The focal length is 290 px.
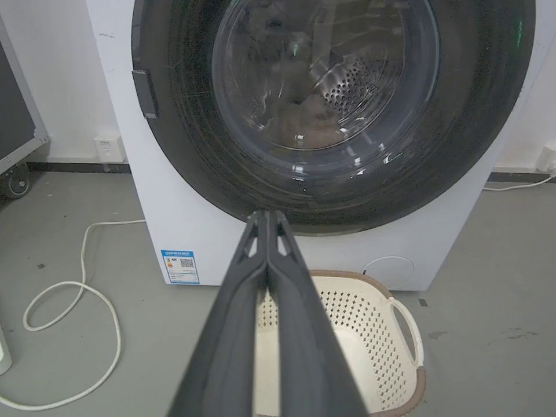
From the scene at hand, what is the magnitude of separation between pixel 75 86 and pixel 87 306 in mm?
766

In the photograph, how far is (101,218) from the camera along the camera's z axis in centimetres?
91.0

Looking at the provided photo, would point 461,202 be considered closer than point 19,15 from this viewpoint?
Yes

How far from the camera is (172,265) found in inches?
24.73

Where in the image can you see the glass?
[325,98]

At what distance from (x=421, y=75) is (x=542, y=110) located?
36.76 inches

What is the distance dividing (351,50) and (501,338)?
0.68 meters

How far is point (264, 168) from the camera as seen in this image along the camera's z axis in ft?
1.56

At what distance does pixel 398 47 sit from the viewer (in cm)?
39.4

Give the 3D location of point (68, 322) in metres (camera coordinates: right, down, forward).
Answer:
(-0.474, 0.259, 0.621)

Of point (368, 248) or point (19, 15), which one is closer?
point (368, 248)

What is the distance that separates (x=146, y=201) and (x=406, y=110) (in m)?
0.47

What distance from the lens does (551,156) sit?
40.95 inches

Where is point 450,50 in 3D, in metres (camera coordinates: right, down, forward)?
(0.223, -0.203, 0.353)

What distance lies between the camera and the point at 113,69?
38.2cm

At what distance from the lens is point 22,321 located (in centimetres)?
61.6

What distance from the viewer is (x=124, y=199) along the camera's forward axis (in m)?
1.00

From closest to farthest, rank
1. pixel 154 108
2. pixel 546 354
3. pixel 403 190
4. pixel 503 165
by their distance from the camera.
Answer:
pixel 154 108 < pixel 403 190 < pixel 546 354 < pixel 503 165
